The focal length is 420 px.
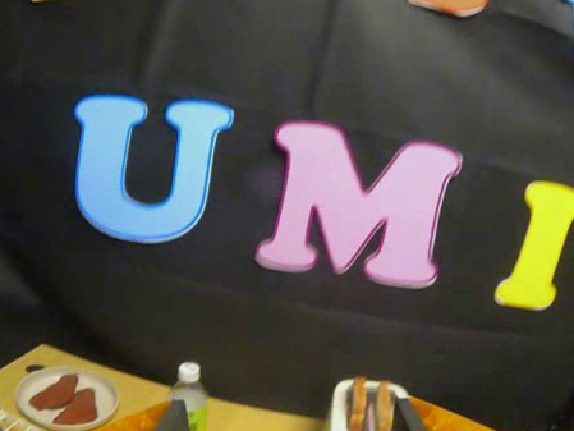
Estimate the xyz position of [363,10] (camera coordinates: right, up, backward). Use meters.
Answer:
(0.146, 0.463, -0.722)

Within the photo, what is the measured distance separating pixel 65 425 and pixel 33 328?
41.9cm

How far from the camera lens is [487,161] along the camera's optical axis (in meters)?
0.738

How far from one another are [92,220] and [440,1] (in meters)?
0.880

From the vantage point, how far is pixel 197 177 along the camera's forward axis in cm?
76.8

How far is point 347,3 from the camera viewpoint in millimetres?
724

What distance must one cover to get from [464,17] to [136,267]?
2.921ft

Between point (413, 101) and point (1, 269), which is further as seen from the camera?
point (1, 269)

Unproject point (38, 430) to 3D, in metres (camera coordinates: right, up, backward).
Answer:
(-0.384, -0.367, -0.474)

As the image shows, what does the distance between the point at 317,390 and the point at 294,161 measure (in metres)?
0.530

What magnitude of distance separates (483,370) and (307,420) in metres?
0.404

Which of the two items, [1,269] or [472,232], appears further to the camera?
[1,269]

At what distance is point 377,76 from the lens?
73.5 centimetres

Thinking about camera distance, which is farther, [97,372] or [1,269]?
[1,269]

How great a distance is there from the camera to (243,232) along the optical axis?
0.772 m

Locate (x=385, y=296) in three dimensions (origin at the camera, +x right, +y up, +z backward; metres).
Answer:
(0.187, -0.175, -0.769)

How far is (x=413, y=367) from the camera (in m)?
0.782

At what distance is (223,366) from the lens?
802mm

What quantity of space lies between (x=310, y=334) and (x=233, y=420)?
0.242m

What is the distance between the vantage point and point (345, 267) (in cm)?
76.7

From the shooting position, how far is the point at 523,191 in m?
0.740
